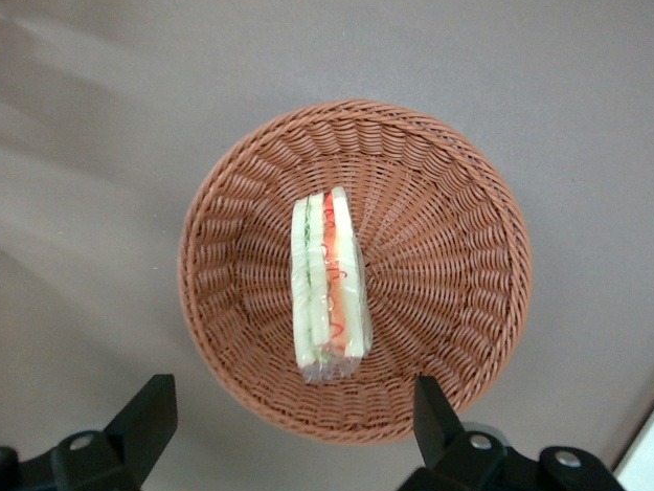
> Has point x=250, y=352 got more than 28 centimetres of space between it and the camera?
yes
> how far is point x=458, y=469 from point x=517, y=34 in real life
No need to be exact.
About 37 centimetres, straight-line.
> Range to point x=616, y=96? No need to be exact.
Close to 35 centimetres.
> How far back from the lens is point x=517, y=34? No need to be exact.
The depth is 35 centimetres.
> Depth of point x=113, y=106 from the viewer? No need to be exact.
The camera is 39 centimetres from point x=113, y=106.
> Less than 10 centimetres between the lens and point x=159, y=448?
no
